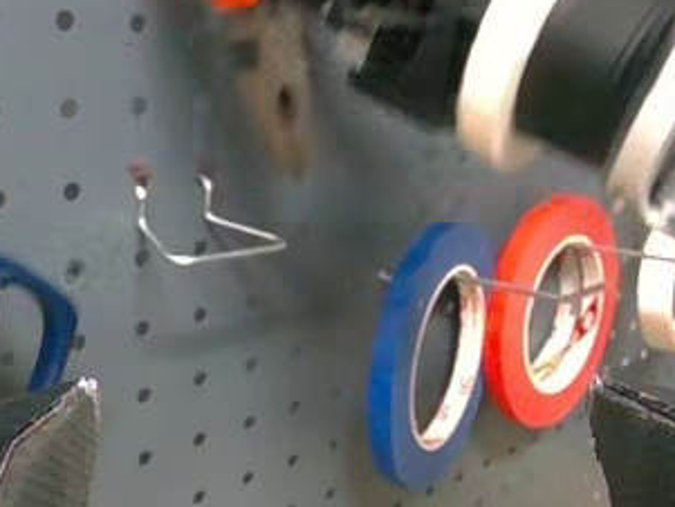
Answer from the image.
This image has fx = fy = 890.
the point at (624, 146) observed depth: 20.3 cm
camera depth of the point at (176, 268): 30.3 cm
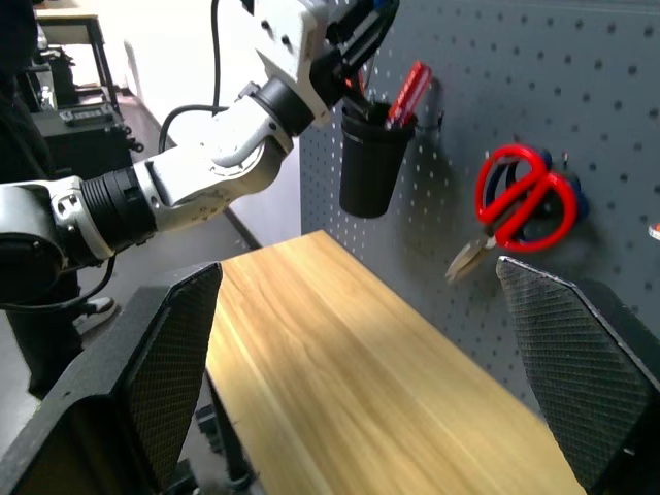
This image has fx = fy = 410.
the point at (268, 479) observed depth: 38.5 cm
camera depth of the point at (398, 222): 57.6 cm
